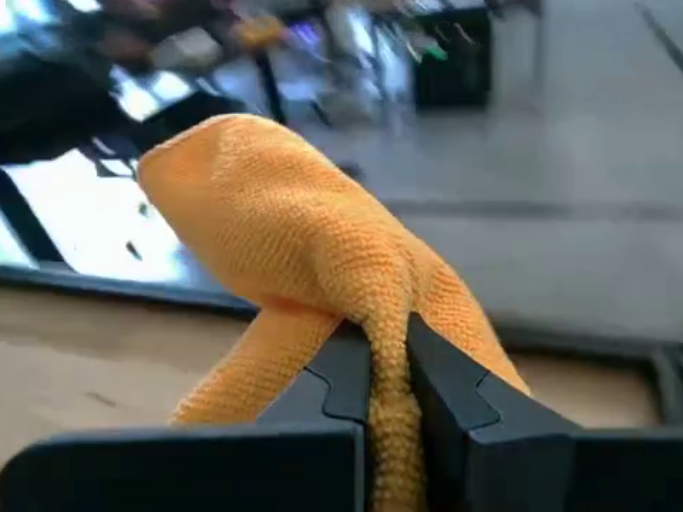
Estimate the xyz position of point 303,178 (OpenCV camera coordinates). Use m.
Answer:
(-0.010, -0.020, 0.121)

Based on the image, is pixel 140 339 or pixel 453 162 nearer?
pixel 140 339

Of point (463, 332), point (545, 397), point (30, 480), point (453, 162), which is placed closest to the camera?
point (30, 480)

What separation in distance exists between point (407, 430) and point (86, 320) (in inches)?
15.28

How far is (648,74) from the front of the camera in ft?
8.924

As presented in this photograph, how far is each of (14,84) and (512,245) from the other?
162.6cm

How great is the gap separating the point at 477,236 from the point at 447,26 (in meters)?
1.429

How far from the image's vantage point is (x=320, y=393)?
0.066 m

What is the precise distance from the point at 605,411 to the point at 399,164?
233.0cm

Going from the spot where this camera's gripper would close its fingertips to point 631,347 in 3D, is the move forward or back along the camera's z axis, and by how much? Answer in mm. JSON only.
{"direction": "forward", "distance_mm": 148}

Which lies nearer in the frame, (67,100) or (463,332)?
(463,332)

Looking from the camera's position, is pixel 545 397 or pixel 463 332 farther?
pixel 545 397

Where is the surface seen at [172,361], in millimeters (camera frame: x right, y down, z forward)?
(-121, 76, 331)

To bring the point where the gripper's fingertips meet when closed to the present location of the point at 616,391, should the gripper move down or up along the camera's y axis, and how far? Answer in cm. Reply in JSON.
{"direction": "down", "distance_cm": 5.8}

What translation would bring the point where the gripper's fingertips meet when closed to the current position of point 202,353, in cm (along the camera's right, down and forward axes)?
(-11.3, 5.2, 22.5)

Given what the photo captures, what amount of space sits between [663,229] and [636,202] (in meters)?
0.201

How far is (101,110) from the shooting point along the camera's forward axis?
1.092 meters

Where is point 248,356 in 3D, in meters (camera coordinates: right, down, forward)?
(-0.020, 0.022, 0.101)

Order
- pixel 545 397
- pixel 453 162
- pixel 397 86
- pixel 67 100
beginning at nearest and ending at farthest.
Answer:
pixel 545 397, pixel 67 100, pixel 453 162, pixel 397 86

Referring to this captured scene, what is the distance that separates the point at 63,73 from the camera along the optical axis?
3.478ft

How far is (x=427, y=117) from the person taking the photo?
9.574ft

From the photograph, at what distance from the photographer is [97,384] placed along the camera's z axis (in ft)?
1.067

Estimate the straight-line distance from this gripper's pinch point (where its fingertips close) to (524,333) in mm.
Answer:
201

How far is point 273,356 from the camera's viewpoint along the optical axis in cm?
9.9

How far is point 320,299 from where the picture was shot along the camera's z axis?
0.103m

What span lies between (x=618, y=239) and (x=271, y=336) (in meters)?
1.921

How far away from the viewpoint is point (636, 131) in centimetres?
233.5
